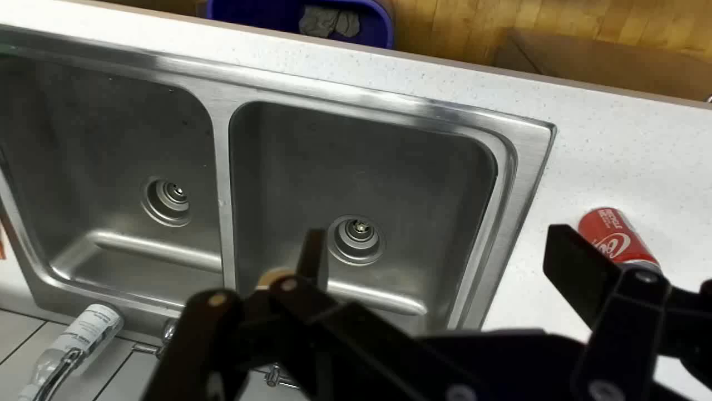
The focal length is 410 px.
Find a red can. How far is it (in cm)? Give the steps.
Position in the image: (609, 236)
Edge pixels: (588, 212), (645, 260)
Apparent size = √((645 - 588)² + (260 - 212)²) = 75 px
Physical size ≈ 8.3 cm
Depth = focal length · physical size / apparent size = 410 · 8.3 / 75 = 45.4 cm
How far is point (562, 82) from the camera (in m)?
0.457
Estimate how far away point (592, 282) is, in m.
0.129
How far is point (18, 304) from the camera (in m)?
0.860
